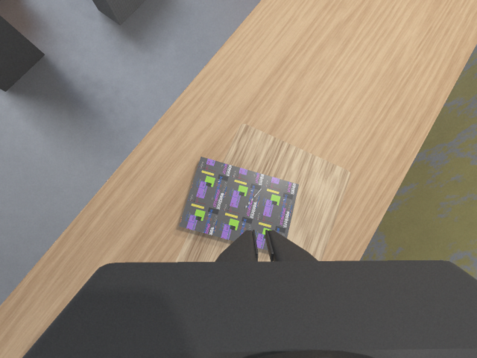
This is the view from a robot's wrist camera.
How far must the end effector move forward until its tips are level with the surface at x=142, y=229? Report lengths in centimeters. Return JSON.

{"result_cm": 24.3}

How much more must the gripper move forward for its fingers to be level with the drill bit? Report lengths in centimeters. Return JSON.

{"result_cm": 26.3}

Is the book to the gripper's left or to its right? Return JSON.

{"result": "left"}

